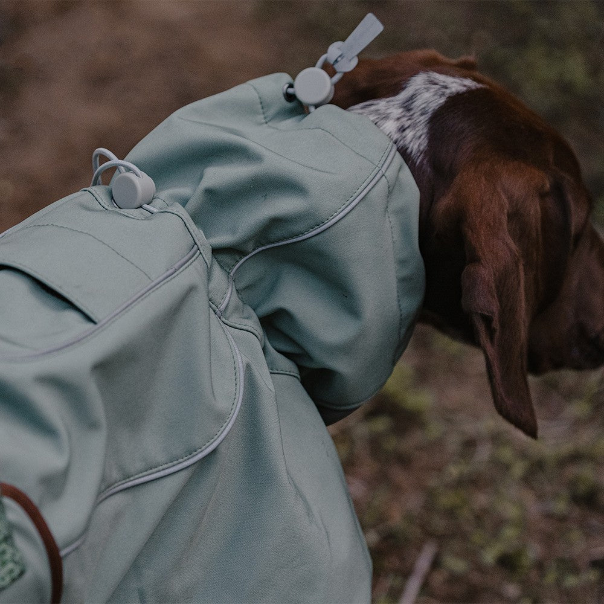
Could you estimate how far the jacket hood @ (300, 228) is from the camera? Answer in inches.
about 24 inches
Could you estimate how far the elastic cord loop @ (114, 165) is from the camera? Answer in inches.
about 24 inches
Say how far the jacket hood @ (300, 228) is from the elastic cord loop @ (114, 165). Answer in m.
about 0.11 metres
